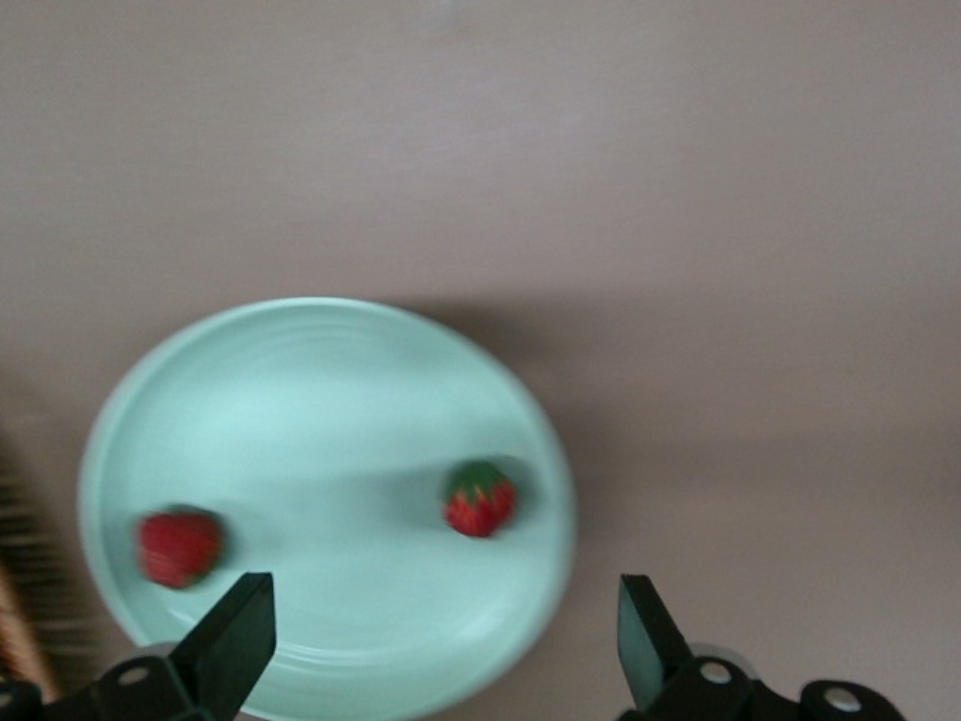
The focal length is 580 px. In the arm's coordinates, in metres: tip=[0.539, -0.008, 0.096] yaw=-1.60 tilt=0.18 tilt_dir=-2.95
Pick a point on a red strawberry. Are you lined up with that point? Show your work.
Red strawberry: pixel (482, 494)
Going straight down, the gripper lands at: (452, 447)
Gap right in the picture: about 0.012 m
Gap up in the picture: about -0.013 m
Picture right, in the arm's axes = (cos(yaw), sin(yaw)) = (cos(-1.60), sin(-1.60)) = (-0.029, -1.000)
Picture up, in the arm's axes = (-sin(yaw), cos(yaw)) = (1.000, -0.029)
Move = gap right * picture right + gap up * picture up = 0.012 * (-0.029, -1.000) + (-0.013) * (1.000, -0.029) = (-0.013, -0.012) m
Goal = tip + move = (0.539, -0.008) + (-0.013, -0.012) = (0.526, -0.020) m
Length of the move = sqrt((-0.013)^2 + (-0.012)^2) = 0.018 m
Lined up (within 0.02 m)? 0.018 < 0.02, so yes
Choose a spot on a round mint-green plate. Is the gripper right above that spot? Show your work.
Round mint-green plate: pixel (308, 419)
Going straight down, the gripper lands at: (452, 447)
Gap right in the picture: about -0.062 m
Gap up in the picture: about 0.015 m
Picture right, in the arm's axes = (cos(yaw), sin(yaw)) = (cos(-1.60), sin(-1.60)) = (-0.029, -1.000)
Picture up, in the arm's axes = (-sin(yaw), cos(yaw)) = (1.000, -0.029)
Move = gap right * picture right + gap up * picture up = -0.062 * (-0.029, -1.000) + 0.015 * (1.000, -0.029) = (0.017, 0.062) m
Goal = tip + move = (0.539, -0.008) + (0.017, 0.062) = (0.556, 0.054) m
Length of the move = sqrt(0.017^2 + 0.062^2) = 0.064 m
Lined up (within 0.02 m)? 0.064 >= 0.02, so no
